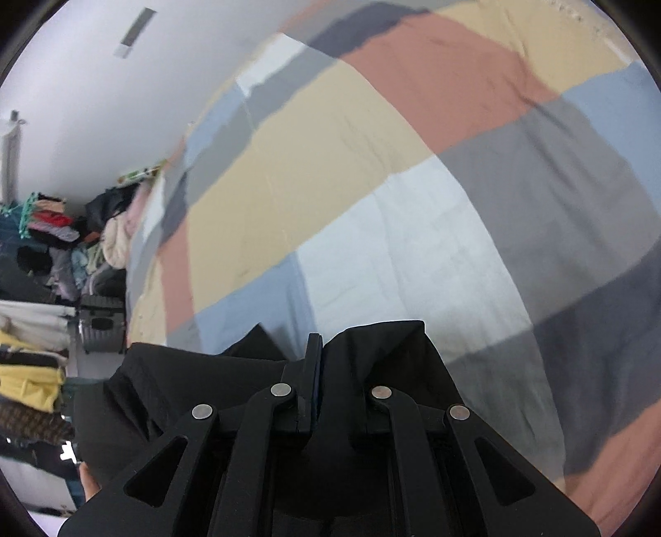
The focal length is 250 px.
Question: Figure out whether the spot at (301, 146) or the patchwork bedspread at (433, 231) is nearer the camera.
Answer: The patchwork bedspread at (433, 231).

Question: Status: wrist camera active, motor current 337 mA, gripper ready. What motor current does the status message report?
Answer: The reported motor current is 337 mA.

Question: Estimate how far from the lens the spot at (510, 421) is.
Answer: ~12.0 cm.

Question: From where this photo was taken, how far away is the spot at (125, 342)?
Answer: ~158.0 cm.

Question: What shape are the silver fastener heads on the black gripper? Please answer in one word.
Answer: Round

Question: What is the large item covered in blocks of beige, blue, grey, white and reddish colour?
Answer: It is a piece of bedding with a patchwork pattern.

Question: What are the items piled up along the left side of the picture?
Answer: They appear to be clothes and other fabric items.

